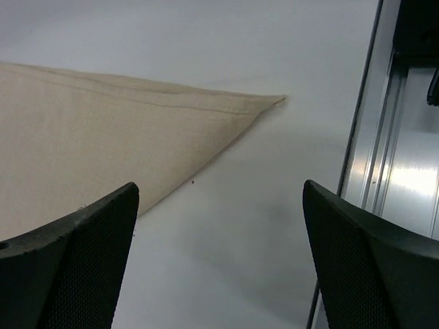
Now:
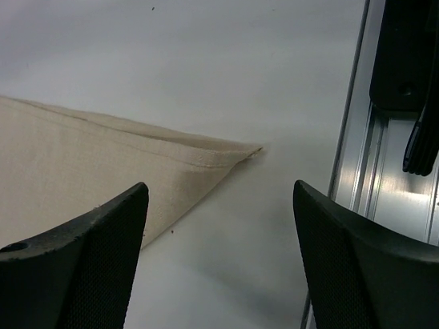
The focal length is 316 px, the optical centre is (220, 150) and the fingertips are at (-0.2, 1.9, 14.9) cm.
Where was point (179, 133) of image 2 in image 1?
[199, 89]
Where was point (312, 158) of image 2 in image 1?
[332, 107]
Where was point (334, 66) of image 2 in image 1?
[355, 22]
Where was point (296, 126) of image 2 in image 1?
[317, 78]
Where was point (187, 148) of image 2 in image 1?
[214, 97]
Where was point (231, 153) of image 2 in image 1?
[258, 100]
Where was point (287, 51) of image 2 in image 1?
[308, 9]
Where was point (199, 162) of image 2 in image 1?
[227, 108]
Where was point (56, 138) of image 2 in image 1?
[67, 100]
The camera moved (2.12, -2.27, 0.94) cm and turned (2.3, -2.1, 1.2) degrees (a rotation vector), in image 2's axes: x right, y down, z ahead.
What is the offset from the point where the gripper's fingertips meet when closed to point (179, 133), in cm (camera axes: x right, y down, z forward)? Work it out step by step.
Match in image 1: (199, 89)
Lens distortion: small
Corrected for the turn = (199, 89) rotated by (-2.3, 2.1, -1.2) degrees = (210, 102)
Shift in x = 210 − 179 = 31 px
Pixels from centre = 210 − 220 = -10 px
Depth = (focal length × move right − pixels from centre × move ahead) / shift = (316 × 2.12 − (-10) × 0.94) / 31 = (669.92 − (-9.4)) / 31 = 679.32 / 31 = 21.9 cm
Right of the camera = (x − centre x) × depth / focal length = (179 − 220) × 21.9 / 316 = -2.8 cm
Down from the camera = (y − centre y) × depth / focal length = (133 − 150) × 21.9 / 316 = -1.2 cm
Offset = (right, down, depth) − fingertips = (-2.8, -1.2, 21.9) − (-0.2, 1.9, 14.9) = (-2.6, -3.1, 7.0) cm
Would closing now pinch that exact spot? no
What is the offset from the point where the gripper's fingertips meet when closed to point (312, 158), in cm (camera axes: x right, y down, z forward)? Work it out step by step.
Match in image 1: (332, 107)
Lens distortion: small
Corrected for the turn = (332, 107) rotated by (-2.3, 2.1, -1.2) degrees = (344, 117)
Shift in y = 117 − 158 = -41 px
Pixels from centre = 117 − 150 = -33 px
Depth = (focal length × move down − pixels from centre × move ahead) / shift = (316 × (-2.27) − (-33) × 0.94) / (-41) = (-717.32 − (-31.02)) / (-41) = -686.3 / (-41) = 16.7 cm
Right of the camera = (x − centre x) × depth / focal length = (312 − 220) × 16.7 / 316 = 4.9 cm
Down from the camera = (y − centre y) × depth / focal length = (158 − 150) × 16.7 / 316 = 0.4 cm
Offset = (right, down, depth) − fingertips = (4.9, 0.4, 16.7) − (-0.2, 1.9, 14.9) = (5.1, -1.5, 1.8) cm
Would closing now pinch that exact spot? no
